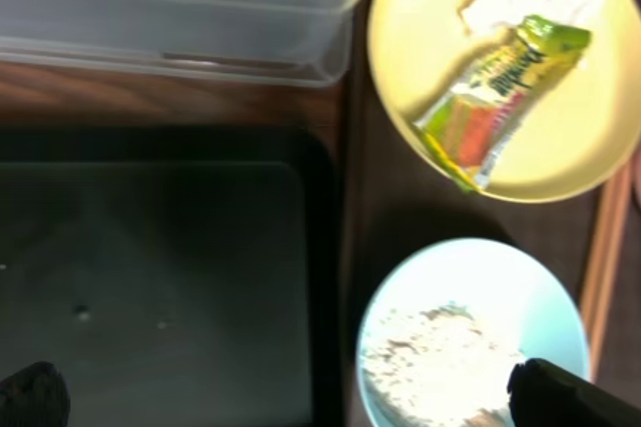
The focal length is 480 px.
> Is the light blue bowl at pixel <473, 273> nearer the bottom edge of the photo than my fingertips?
nope
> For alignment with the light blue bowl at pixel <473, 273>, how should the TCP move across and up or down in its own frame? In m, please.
right: 0.111 m, down: 0.081 m
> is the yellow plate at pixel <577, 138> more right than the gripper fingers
yep
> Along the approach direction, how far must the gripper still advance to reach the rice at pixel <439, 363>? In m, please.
0.136 m
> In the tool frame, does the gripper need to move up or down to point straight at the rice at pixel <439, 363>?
down
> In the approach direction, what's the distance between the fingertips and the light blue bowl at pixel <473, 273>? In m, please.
0.167 m
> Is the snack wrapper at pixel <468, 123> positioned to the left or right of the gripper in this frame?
right
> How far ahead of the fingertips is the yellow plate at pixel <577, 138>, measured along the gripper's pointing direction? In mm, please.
226 mm
